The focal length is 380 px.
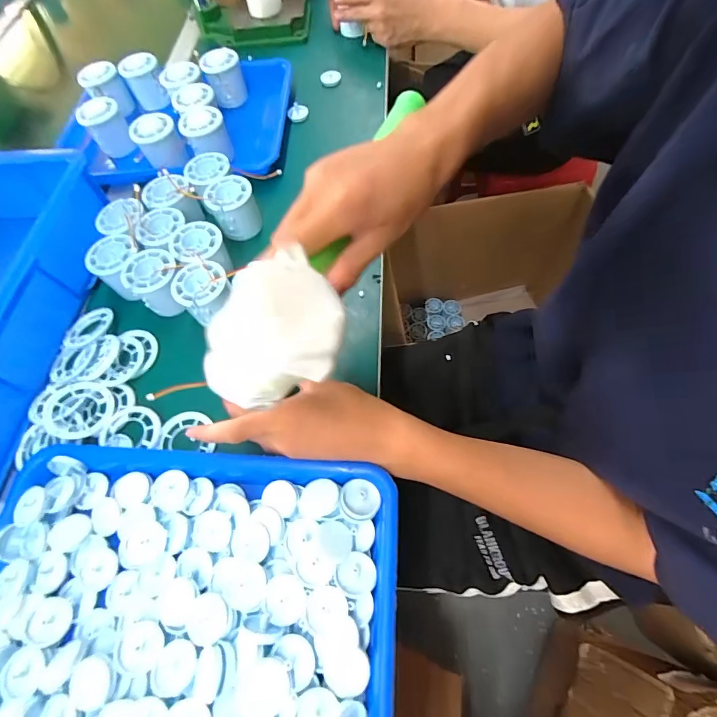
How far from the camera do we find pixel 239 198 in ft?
1.431

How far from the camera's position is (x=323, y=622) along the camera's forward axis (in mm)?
265

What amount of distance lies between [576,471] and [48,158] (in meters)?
0.635

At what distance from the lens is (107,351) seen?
404mm

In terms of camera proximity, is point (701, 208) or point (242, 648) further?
point (242, 648)

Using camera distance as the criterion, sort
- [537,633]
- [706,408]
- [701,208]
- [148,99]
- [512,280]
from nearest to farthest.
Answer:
1. [701,208]
2. [706,408]
3. [148,99]
4. [537,633]
5. [512,280]

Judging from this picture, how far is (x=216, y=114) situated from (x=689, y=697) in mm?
977

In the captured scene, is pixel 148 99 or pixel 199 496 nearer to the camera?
pixel 199 496

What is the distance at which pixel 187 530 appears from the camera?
1.047 ft

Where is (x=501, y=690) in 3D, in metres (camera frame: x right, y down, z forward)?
(0.306, 0.711, 0.820)

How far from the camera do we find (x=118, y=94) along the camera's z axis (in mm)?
584

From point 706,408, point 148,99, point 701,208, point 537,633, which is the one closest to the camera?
point 701,208

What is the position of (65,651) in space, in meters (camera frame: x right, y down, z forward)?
(-0.215, 0.215, 0.281)

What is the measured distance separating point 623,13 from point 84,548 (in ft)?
1.858

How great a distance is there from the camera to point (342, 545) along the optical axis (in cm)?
29.5

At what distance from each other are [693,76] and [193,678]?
48.6cm

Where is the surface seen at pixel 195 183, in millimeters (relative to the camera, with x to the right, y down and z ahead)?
(-195, -209, 457)

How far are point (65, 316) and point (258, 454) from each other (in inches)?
12.24

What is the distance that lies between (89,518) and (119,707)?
14.2 cm

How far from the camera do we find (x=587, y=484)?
1.051 ft

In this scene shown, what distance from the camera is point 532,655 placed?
0.846 metres

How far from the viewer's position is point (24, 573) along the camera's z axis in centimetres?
30.9
